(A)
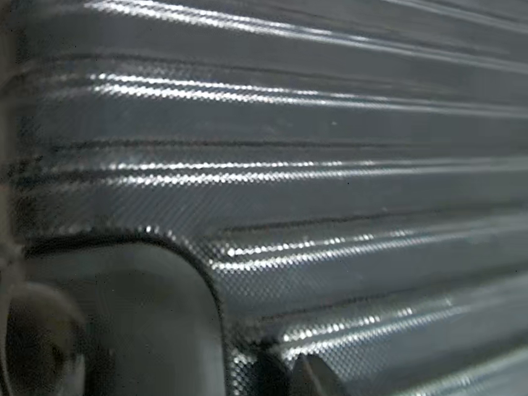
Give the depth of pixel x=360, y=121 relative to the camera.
140 millimeters from the camera.
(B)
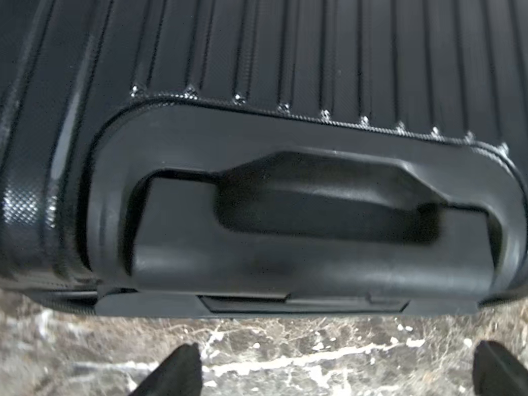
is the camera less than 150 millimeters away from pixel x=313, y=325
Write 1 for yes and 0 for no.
0
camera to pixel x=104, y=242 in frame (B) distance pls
About 132 millimeters from the camera.
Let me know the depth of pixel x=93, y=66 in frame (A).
94 millimeters.
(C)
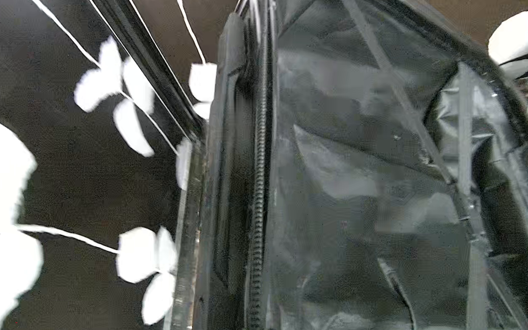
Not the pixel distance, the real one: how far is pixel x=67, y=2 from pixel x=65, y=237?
Around 240 millimeters.
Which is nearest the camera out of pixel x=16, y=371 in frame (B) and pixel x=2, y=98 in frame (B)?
Pixel x=2, y=98 in frame (B) is the nearer one.
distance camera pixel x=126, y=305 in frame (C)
Roughly 352 millimeters from the viewpoint.
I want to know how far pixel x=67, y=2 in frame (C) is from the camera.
Close to 313 millimeters.
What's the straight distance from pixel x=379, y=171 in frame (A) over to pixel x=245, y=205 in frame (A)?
Close to 51 millimeters.
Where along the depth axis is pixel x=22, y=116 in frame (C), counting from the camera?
It's 247 millimeters away.
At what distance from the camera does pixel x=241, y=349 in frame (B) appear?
I'd say 325 millimeters.
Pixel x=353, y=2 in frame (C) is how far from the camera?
It's 185 millimeters away.
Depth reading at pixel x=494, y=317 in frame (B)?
I'd estimate 335 millimeters.
